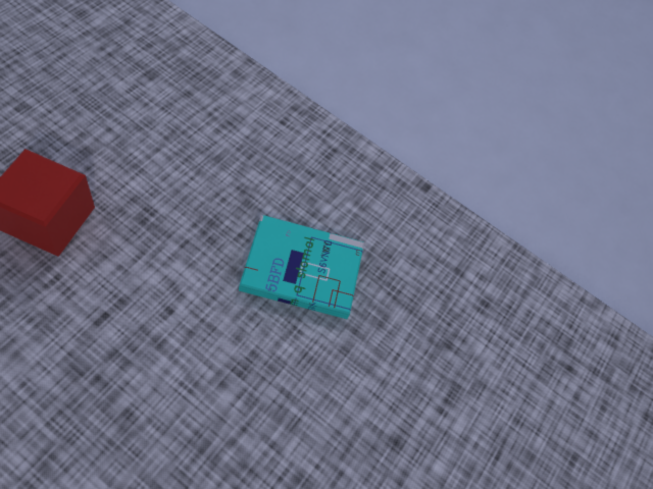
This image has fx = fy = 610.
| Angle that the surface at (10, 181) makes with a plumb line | 90° |
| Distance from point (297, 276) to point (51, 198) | 10.7 cm |
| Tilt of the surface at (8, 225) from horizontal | 90° |
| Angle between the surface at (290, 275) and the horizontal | 0° |
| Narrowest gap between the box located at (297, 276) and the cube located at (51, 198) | 7.4 cm |
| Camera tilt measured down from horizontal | 60° |
